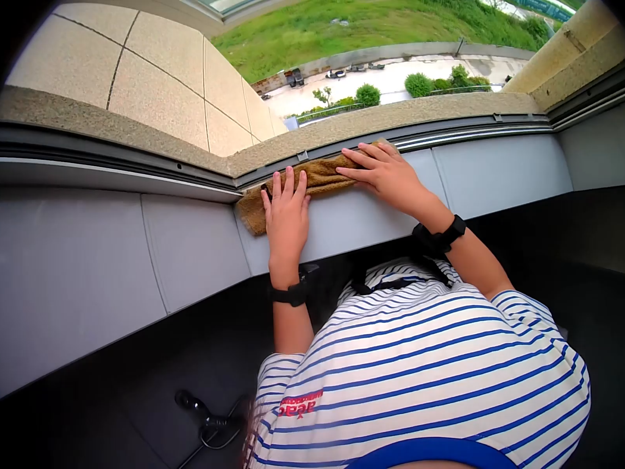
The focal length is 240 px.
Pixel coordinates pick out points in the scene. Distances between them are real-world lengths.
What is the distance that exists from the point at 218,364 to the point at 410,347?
781mm

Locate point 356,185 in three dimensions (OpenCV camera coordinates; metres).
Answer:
(0.077, -0.087, 0.417)

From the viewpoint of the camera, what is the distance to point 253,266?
50.0 centimetres

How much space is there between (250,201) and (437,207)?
34.0cm

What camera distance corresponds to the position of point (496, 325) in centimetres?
17.3

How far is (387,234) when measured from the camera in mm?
433

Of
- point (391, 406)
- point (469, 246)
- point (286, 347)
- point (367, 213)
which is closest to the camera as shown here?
point (391, 406)

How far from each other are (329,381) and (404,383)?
74 mm

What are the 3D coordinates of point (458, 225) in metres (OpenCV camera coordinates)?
(0.220, -0.018, 0.318)

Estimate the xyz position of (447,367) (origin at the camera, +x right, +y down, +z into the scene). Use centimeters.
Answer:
(11.2, 11.0, 15.4)

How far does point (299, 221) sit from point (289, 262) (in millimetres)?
71

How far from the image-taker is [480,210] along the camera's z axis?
0.393m

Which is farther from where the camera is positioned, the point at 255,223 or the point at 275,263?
the point at 255,223

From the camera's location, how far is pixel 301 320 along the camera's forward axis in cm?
39.3

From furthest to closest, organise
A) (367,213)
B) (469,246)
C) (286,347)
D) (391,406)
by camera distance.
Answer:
1. (367,213)
2. (286,347)
3. (469,246)
4. (391,406)

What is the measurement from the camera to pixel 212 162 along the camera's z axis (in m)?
0.502

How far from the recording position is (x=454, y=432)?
0.338 ft

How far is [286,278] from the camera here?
383 millimetres

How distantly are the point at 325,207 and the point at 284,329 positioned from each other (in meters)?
0.232

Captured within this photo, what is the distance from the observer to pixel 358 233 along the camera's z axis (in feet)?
1.452

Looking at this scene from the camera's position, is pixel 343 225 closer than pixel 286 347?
No

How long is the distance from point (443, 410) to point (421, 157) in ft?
1.386

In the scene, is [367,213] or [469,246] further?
[367,213]
